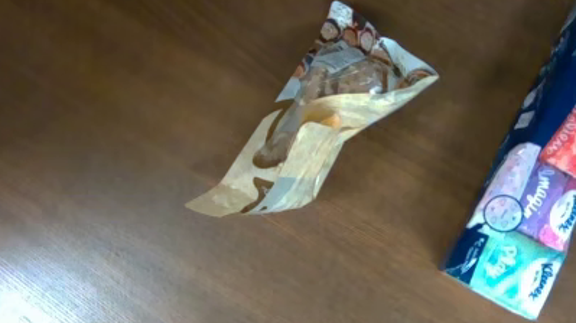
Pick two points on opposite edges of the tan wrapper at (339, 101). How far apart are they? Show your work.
Actual size: about 16.7 cm
Edge pixels: (260, 213), (385, 39)
Apparent size = sqrt((385 - 260)^2 + (213 - 39)^2) = 214 px
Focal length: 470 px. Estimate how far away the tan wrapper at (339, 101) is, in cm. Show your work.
Depth = focal length * actual size / apparent size = 470 * 16.7 / 214 = 36.7 cm
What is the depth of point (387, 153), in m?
0.410
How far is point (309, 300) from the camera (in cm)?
40.8
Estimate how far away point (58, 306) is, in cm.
43.4
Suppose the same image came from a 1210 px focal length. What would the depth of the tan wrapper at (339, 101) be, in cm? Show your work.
Depth = focal length * actual size / apparent size = 1210 * 16.7 / 214 = 94.4 cm
